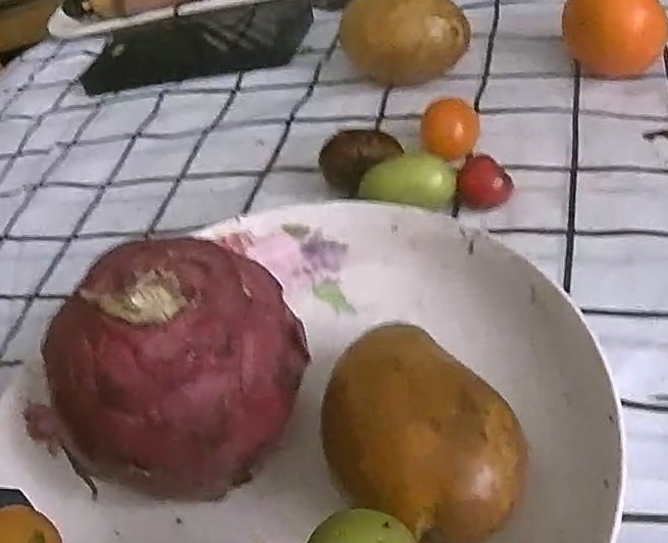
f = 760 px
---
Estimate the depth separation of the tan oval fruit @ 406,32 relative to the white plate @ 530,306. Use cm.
12.7 centimeters, approximately.
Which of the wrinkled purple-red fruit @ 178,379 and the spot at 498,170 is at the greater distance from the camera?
My answer is the spot at 498,170.
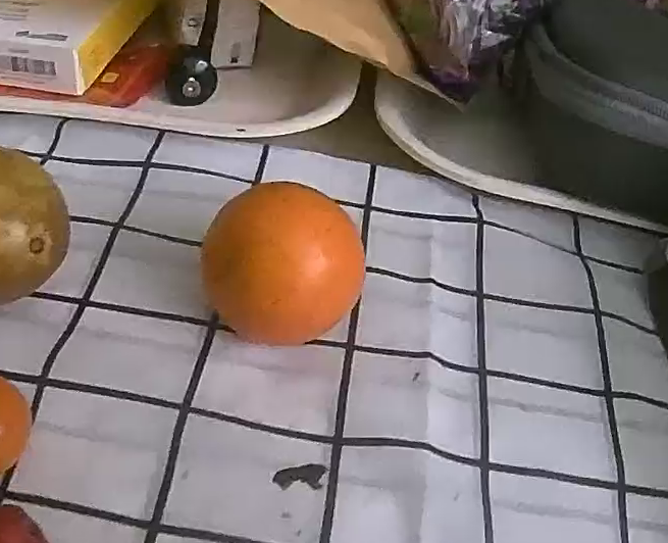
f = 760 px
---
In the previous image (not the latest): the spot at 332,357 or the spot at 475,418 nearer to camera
Pretty sure it's the spot at 475,418.
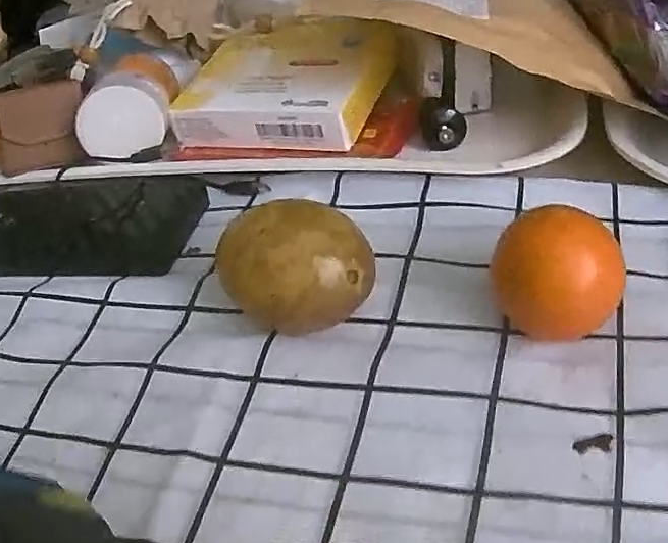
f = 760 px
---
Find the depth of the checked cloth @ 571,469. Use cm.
24.3 centimeters.
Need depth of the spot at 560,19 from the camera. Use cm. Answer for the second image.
32.3 centimeters from the camera.
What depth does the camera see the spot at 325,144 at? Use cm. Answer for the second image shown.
The camera is 34.1 centimeters from the spot at 325,144.
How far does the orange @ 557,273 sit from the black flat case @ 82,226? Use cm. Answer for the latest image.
Roughly 25.2 centimeters.
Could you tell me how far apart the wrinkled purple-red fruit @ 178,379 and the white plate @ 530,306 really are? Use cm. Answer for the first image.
approx 10.6 centimeters
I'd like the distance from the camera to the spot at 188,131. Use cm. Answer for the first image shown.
40.7 centimeters from the camera.
